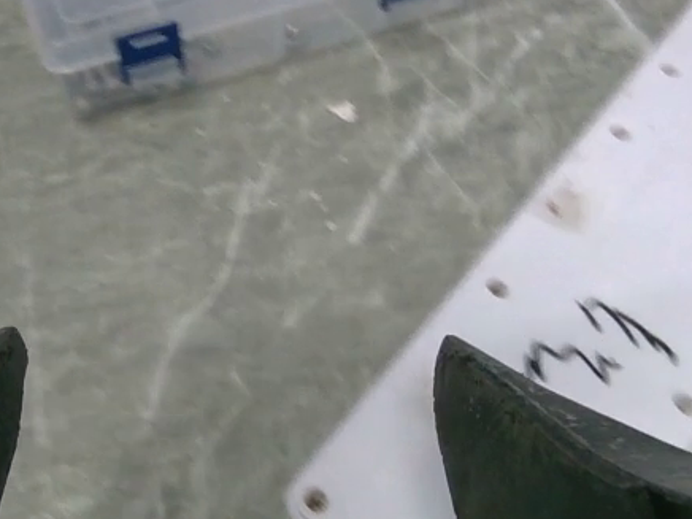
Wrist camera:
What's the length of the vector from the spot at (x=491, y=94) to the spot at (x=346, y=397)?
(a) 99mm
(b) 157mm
(b) 157mm
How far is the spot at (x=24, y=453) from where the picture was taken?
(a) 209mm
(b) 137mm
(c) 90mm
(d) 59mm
(a) 209mm
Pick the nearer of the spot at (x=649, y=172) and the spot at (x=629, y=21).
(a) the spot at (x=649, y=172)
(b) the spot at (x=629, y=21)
(a) the spot at (x=649, y=172)
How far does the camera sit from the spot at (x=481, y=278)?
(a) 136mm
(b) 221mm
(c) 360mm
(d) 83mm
(b) 221mm
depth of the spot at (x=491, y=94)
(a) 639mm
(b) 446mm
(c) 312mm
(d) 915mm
(c) 312mm
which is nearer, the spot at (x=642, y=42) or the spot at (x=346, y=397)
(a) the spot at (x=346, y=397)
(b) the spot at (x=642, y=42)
(a) the spot at (x=346, y=397)
